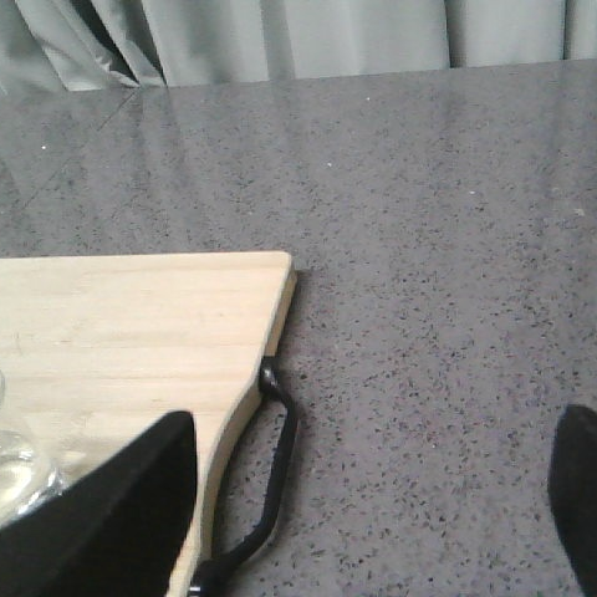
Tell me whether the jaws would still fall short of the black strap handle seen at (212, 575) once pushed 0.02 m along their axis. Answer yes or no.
Yes
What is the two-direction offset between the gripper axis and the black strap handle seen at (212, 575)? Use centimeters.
5.7 cm to the left and 9.1 cm down
